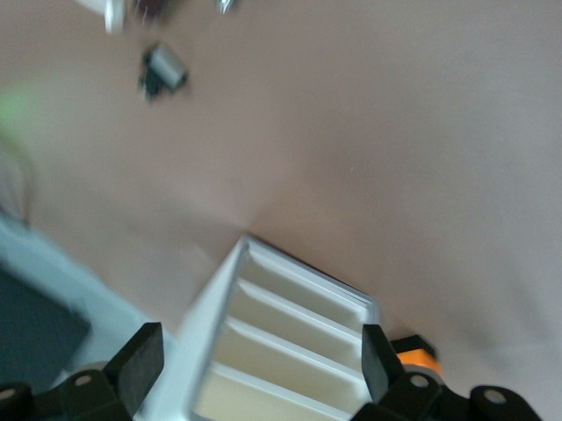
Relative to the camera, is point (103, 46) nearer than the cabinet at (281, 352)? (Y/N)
Y.
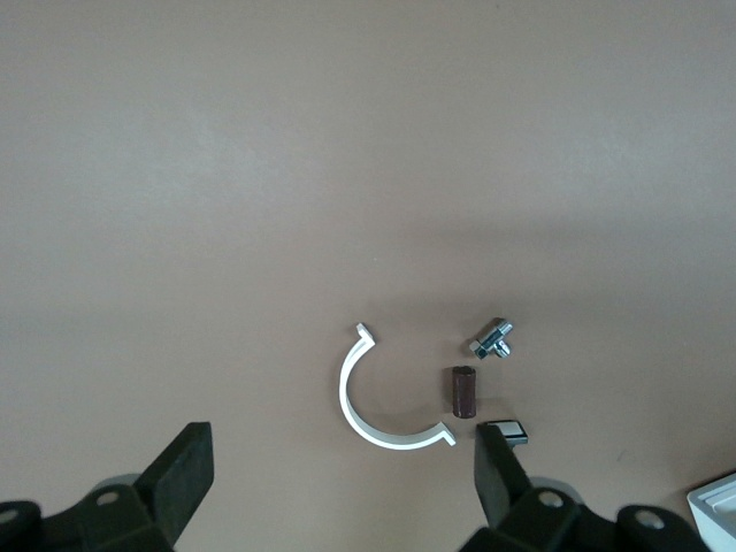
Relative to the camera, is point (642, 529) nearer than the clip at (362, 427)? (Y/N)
Y.
